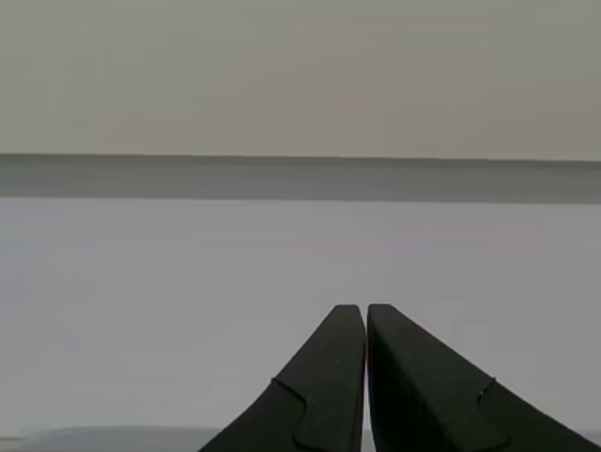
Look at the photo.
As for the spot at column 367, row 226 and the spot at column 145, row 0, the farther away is the spot at column 367, row 226.
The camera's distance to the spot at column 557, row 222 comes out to 52.2 cm.
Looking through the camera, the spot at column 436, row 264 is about 53.4 cm away.
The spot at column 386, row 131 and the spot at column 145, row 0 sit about 19.3 cm from each other.
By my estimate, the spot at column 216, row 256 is 53.1 cm from the camera.
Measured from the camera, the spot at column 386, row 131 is 45.1 cm away.
